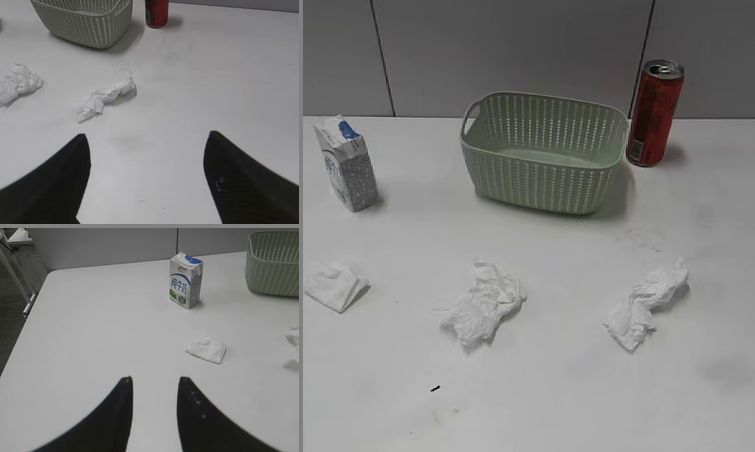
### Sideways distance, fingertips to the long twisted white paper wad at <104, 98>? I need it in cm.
left by 7.2

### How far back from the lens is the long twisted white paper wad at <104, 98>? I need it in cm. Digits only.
40.1

